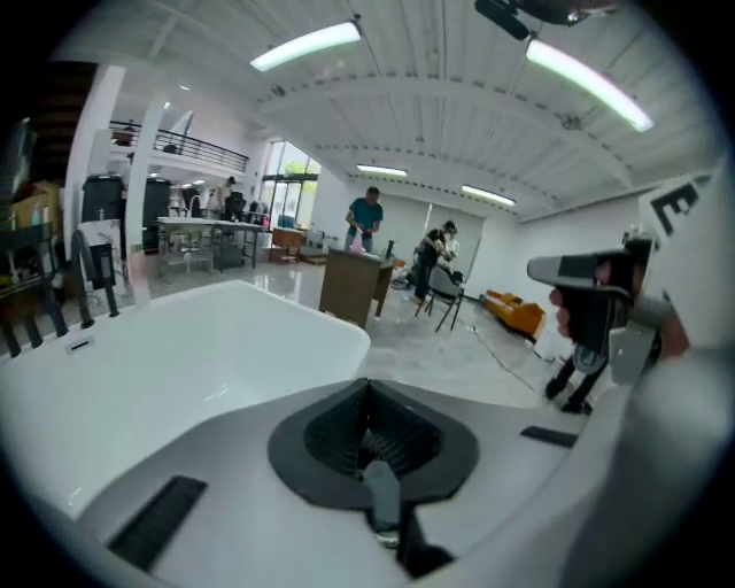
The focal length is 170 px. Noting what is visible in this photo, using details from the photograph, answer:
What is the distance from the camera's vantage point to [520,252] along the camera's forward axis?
13.574 ft

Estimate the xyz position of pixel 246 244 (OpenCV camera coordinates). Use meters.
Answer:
(-2.375, -0.990, 2.988)

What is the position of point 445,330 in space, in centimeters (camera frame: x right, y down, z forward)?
(116.1, 53.7, 240.0)

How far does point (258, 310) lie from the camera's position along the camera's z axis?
2.361ft

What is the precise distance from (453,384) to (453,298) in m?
1.25

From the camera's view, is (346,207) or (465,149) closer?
(465,149)

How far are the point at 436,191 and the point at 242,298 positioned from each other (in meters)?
6.04

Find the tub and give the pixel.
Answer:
(172, 355)

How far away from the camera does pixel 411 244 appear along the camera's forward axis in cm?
575.1

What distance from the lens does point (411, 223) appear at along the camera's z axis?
557.0 centimetres

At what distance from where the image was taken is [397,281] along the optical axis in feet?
14.87

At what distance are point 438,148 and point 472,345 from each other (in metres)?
3.55

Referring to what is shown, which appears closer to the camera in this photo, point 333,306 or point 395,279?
point 333,306

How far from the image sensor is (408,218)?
5.56 m

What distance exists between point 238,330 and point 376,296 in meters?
1.69

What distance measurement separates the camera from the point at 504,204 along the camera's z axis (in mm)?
3943

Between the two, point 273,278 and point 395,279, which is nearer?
point 273,278

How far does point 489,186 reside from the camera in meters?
3.29
